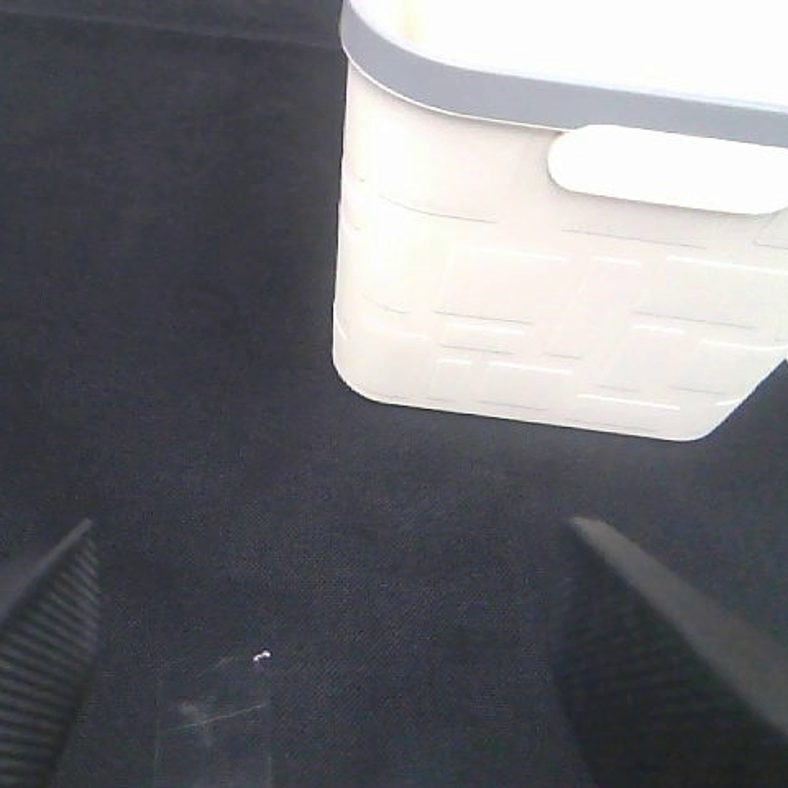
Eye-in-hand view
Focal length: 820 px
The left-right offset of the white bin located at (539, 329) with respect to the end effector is 10.2cm right.
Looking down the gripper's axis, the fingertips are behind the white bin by 25.1cm.
